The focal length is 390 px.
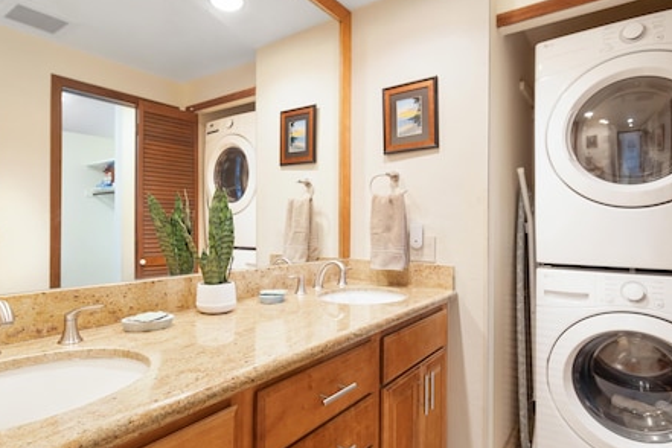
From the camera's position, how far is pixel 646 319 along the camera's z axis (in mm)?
1456

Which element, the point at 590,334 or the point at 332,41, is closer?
the point at 590,334

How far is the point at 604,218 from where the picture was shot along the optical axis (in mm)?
1541

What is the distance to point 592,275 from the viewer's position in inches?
61.2

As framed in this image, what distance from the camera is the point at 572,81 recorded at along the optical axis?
5.29ft

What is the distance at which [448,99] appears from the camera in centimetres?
176

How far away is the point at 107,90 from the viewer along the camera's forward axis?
1.08 meters

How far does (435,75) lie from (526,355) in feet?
4.75

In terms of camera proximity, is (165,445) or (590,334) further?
(590,334)

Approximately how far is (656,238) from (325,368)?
4.41ft

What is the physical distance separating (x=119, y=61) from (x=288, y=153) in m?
0.81

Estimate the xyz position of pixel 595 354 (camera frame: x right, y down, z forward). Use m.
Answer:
(1.06, 0.54, 1.62)

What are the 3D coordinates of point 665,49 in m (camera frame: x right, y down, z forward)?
(1.20, -0.64, 1.46)

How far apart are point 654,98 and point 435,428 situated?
60.8 inches

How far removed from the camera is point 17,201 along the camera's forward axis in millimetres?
902

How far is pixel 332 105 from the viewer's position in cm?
199

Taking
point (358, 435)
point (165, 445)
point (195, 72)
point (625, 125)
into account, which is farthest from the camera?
point (625, 125)

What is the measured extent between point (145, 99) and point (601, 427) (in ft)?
6.70

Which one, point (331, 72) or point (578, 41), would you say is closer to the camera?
point (578, 41)

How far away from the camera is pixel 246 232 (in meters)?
1.60

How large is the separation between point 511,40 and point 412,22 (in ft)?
1.71

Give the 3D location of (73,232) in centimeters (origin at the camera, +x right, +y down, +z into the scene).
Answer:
(-70, 2, 101)

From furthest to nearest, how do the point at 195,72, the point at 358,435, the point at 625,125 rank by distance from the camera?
the point at 625,125 → the point at 195,72 → the point at 358,435
